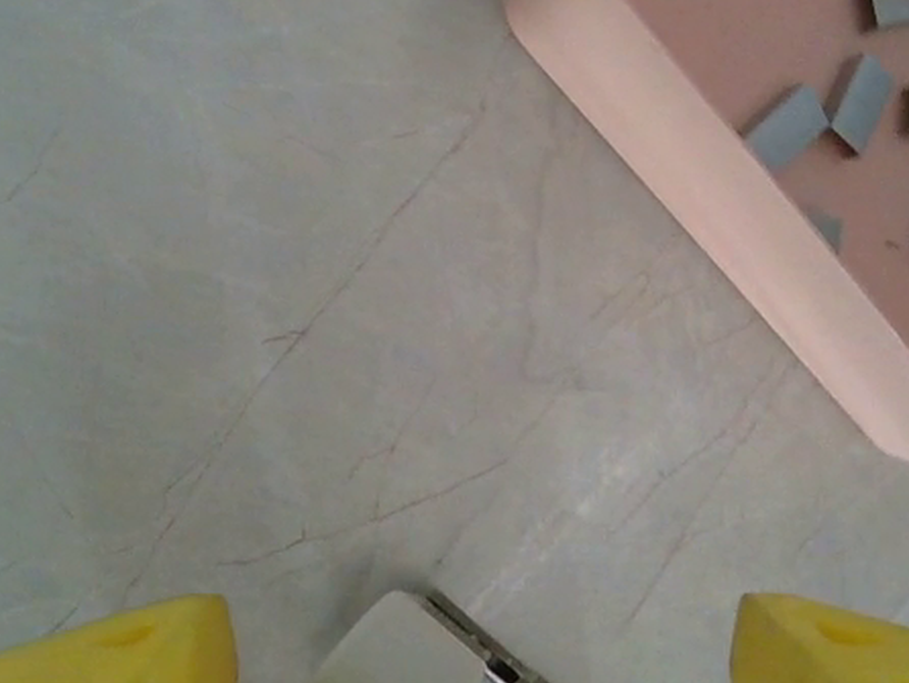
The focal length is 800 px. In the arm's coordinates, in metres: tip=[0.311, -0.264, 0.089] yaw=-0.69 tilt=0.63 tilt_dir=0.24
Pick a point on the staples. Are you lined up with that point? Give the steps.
Staples: at (861, 102)
Where the gripper would land, going straight down: (341, 527)
Offset right in the image ≈ 0.128 m
Offset up in the image ≈ 0.096 m
Image right, in the arm's axes = (cos(yaw), sin(yaw)) = (cos(-0.69), sin(-0.69)) = (0.771, -0.637)
Image up, in the arm's axes = (-sin(yaw), cos(yaw)) = (0.637, 0.771)
Move = offset right × image right + offset up × image up = 0.128 × (0.771, -0.637) + 0.096 × (0.637, 0.771) = (0.160, -0.008) m
Target = tip + move = (0.311, -0.264) + (0.160, -0.008) = (0.471, -0.272) m
Distance to move = √(0.160² + (-0.008)²) = 0.160 m
Lined up (within 0.02 m)? 0.160 ≥ 0.02, so no
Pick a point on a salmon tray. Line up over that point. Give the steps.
Salmon tray: at (653, 149)
Where the gripper would land, going straight down: (341, 527)
Offset right in the image ≈ 0.060 m
Offset up in the image ≈ 0.075 m
Image right, in the arm's axes = (cos(yaw), sin(yaw)) = (cos(-0.69), sin(-0.69)) = (0.771, -0.637)
Image up, in the arm's axes = (-sin(yaw), cos(yaw)) = (0.637, 0.771)
Move = offset right × image right + offset up × image up = 0.060 × (0.771, -0.637) + 0.075 × (0.637, 0.771) = (0.094, 0.020) m
Target = tip + move = (0.311, -0.264) + (0.094, 0.020) = (0.405, -0.244) m
Distance to move = √(0.094² + 0.020²) = 0.096 m
Lined up already (within 0.02 m)? 0.096 ≥ 0.02, so no
